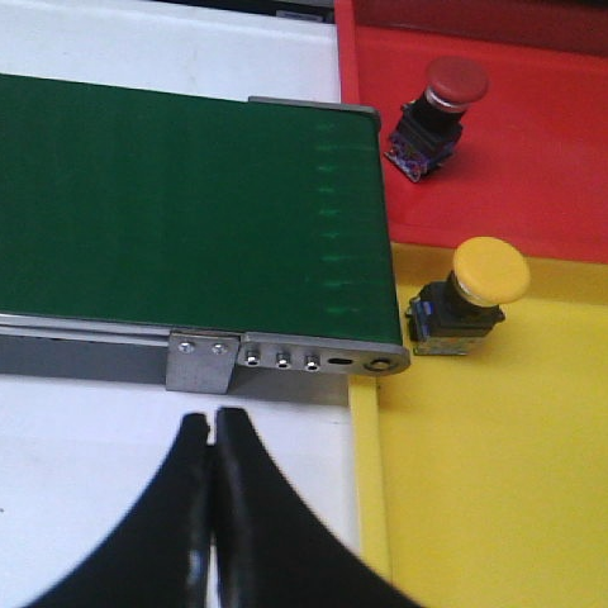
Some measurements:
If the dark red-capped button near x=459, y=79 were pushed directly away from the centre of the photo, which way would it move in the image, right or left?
Right.
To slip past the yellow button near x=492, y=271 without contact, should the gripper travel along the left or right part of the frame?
Left.
